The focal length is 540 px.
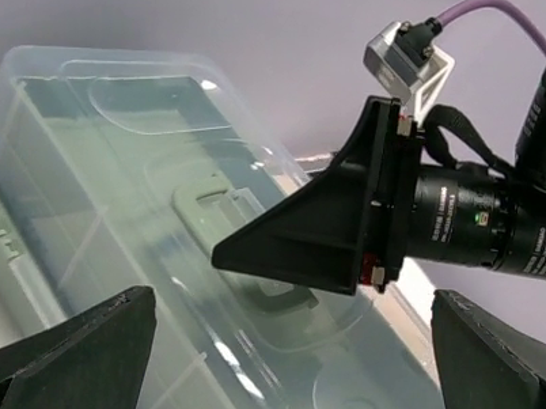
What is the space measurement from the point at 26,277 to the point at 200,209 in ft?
0.435

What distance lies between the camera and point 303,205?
27.9 cm

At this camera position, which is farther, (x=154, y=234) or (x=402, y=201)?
(x=154, y=234)

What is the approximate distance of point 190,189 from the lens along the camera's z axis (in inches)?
14.70

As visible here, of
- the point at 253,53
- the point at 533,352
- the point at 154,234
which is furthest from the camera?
the point at 253,53

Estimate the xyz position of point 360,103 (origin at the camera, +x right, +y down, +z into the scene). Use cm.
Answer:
(14.4, -16.2, 87.3)

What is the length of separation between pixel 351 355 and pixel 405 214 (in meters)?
0.118

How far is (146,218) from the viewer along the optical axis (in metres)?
0.346

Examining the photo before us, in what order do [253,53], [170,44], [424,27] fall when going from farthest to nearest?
[253,53] > [170,44] > [424,27]

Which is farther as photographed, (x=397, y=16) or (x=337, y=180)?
(x=397, y=16)

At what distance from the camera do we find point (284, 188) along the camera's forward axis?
43.4 centimetres

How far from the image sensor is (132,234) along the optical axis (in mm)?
338

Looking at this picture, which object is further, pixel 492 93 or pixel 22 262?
pixel 492 93

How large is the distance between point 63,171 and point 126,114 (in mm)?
68

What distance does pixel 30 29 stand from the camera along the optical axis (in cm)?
42.1

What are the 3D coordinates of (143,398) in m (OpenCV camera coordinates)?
(-0.083, 0.124, 0.338)

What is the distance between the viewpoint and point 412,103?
31.0 centimetres

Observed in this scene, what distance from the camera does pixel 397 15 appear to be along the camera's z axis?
71.5 centimetres

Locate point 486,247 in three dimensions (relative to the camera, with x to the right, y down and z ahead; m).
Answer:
(0.117, 0.024, 0.283)

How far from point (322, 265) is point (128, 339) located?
0.158 m

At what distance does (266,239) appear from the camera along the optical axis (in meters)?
0.283

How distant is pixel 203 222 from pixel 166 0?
22.2 centimetres

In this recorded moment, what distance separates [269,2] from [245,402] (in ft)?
1.338
